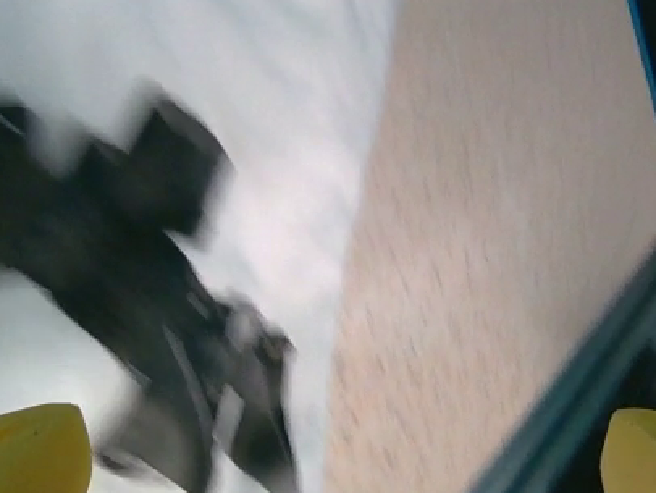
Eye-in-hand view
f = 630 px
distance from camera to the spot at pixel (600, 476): 40.7 cm.
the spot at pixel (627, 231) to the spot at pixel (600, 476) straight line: 19.2 cm.
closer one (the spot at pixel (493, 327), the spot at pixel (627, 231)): The spot at pixel (493, 327).
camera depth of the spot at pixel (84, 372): 16.1 cm.
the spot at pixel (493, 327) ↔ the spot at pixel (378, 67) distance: 15.1 cm.
